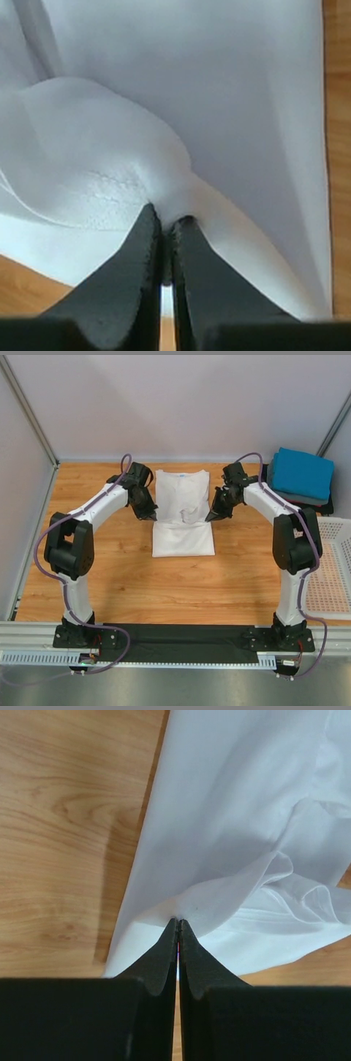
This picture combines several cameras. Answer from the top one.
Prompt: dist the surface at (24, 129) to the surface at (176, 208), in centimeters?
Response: 7.4 cm

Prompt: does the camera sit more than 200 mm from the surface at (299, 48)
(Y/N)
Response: N

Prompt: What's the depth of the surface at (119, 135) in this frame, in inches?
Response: Roughly 6.9 in from the viewpoint.

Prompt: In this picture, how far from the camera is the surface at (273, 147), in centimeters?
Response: The depth is 19.6 cm.

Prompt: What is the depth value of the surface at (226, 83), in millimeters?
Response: Maybe 188 mm.

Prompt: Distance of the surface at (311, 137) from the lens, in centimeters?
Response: Looks like 18.8 cm.

